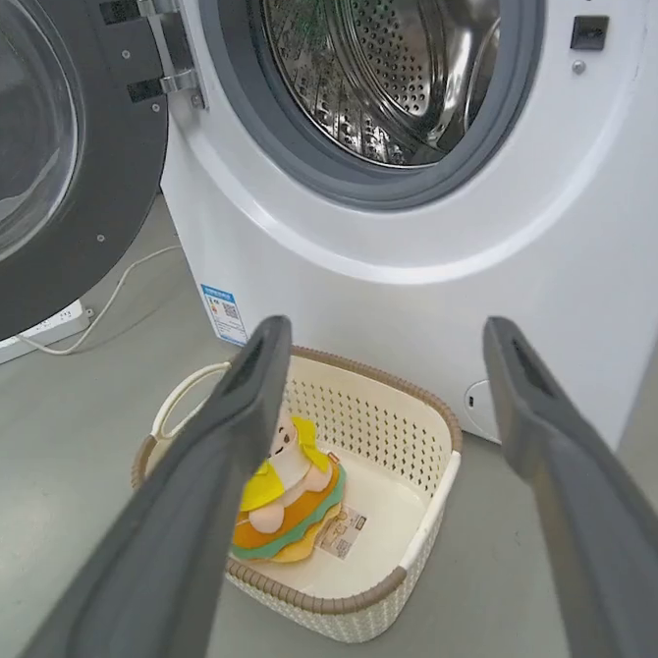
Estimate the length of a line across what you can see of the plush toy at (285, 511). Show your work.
Real size ~ 12.5 cm
Endpoints: (263, 558), (317, 446)
Apparent size = sqrt((317 - 263)**2 + (558 - 446)**2) = 124 px
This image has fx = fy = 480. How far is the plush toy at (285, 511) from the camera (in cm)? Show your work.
Depth = focal length * real size / apparent size = 480 * 12.5 / 124 = 48.4 cm
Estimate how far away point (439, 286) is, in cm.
49.6
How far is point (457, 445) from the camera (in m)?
0.46
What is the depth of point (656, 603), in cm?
5.6
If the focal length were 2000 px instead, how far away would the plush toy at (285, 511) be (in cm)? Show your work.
Depth = focal length * real size / apparent size = 2000 * 12.5 / 124 = 201.6 cm
